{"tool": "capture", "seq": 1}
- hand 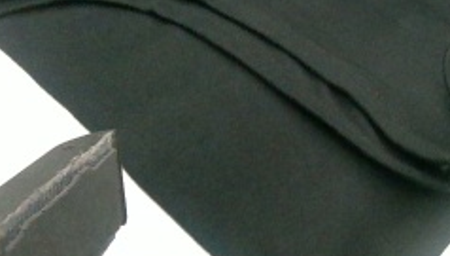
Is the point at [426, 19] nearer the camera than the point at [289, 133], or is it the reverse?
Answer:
The point at [289, 133].
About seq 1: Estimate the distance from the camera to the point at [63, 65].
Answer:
Roughly 8.2 inches.
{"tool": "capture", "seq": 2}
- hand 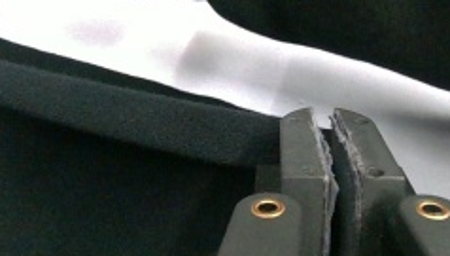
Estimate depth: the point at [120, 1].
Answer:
Roughly 10.1 inches.
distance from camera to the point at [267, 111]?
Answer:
Roughly 8.3 inches.
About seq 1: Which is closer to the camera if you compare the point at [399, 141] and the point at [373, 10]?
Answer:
The point at [399, 141].
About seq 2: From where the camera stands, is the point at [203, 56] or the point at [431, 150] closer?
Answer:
The point at [431, 150].
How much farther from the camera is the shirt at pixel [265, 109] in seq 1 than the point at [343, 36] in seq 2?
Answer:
2.2 inches.
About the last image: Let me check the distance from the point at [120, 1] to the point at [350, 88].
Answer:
Roughly 5.8 inches.
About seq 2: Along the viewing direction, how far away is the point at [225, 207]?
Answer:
Roughly 7.0 inches.
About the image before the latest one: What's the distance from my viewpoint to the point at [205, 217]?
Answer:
Roughly 6.3 inches.
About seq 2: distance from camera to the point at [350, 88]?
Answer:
Roughly 8.7 inches.
